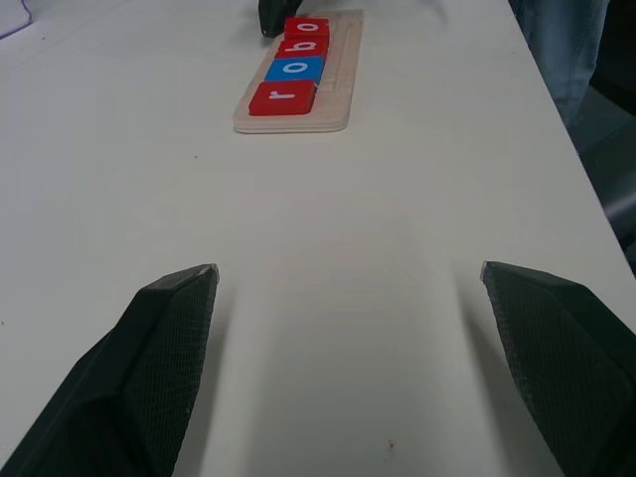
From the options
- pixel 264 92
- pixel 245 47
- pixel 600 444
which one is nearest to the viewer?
pixel 600 444

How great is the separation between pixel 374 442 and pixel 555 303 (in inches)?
2.09

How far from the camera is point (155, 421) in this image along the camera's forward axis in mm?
66

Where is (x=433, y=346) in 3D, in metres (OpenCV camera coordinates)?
(0.032, 0.030, 0.108)

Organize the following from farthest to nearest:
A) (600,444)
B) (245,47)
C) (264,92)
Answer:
(245,47), (264,92), (600,444)

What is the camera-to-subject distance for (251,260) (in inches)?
5.35

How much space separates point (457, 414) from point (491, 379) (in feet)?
0.04

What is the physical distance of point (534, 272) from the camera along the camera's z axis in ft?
0.29

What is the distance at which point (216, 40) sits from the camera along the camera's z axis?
28.5 cm

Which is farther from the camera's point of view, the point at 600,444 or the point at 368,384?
the point at 368,384

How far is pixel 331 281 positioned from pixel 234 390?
0.144ft

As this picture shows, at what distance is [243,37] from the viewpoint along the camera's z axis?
0.28m

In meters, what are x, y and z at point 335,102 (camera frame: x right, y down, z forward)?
(0.009, -0.068, 0.194)

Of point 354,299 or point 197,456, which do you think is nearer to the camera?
point 197,456

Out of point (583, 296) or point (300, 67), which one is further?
point (300, 67)

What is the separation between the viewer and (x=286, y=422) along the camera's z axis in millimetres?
99

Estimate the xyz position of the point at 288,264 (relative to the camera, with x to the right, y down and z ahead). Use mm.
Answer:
(-10, 8, 133)

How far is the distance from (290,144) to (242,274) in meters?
0.08

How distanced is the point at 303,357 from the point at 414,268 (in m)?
0.05

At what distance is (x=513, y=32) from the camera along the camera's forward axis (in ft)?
0.80

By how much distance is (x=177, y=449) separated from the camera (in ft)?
0.25

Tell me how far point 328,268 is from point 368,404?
4.6 centimetres

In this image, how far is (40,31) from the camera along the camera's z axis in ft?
1.15
